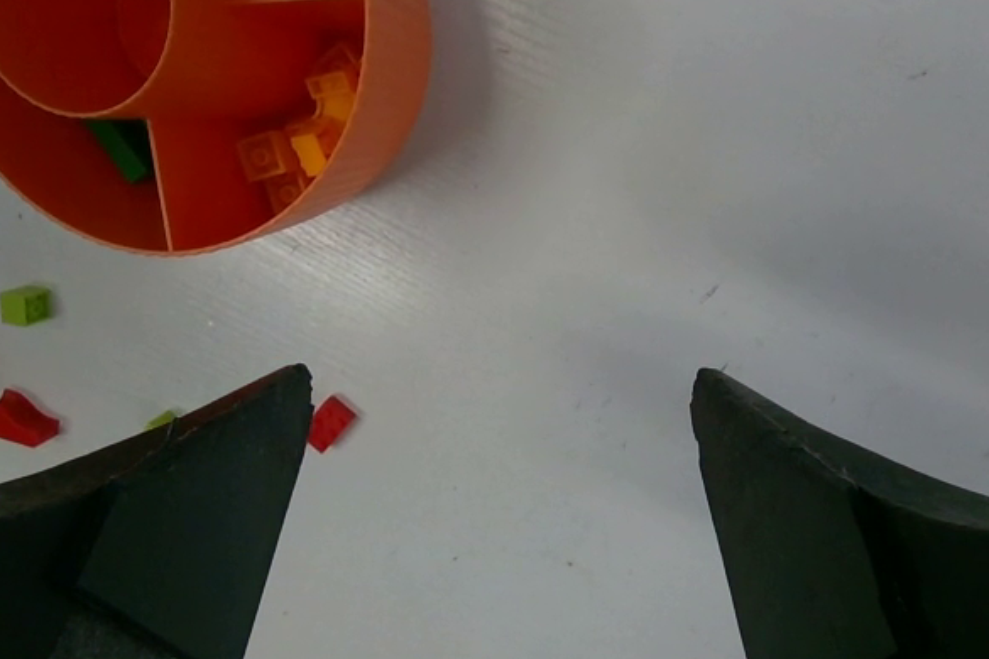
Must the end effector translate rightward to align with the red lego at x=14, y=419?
No.
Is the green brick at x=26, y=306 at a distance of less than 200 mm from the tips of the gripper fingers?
No.
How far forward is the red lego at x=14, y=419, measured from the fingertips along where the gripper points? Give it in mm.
85 mm.
